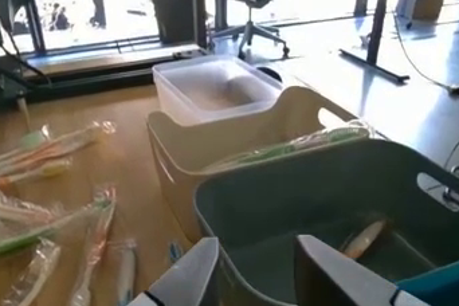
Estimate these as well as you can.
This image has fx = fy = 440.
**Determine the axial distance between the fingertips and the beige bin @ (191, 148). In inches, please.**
Estimated 14.6 inches.

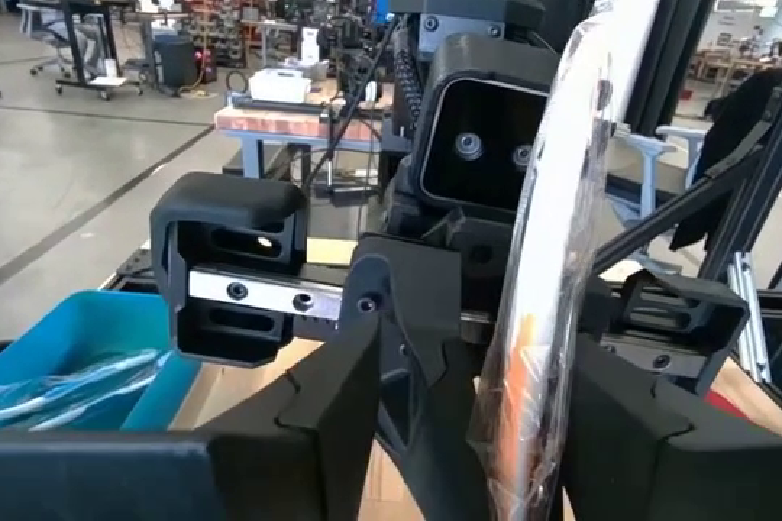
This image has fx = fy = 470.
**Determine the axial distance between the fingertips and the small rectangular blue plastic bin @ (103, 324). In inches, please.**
Estimated 11.5 inches.

